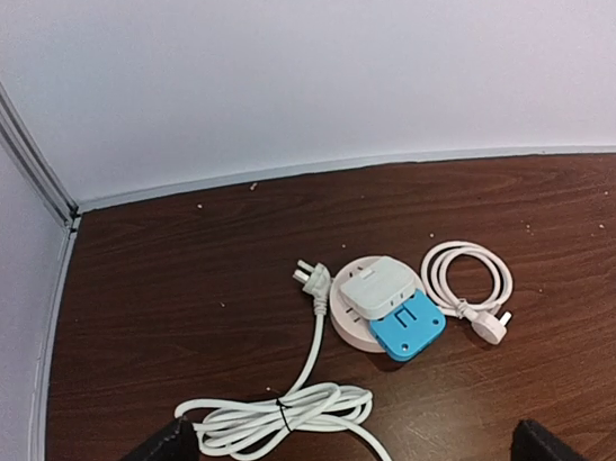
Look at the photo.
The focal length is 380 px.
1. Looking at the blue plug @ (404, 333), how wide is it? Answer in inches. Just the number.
1.8
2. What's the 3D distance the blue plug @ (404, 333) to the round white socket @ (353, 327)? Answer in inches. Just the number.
2.0
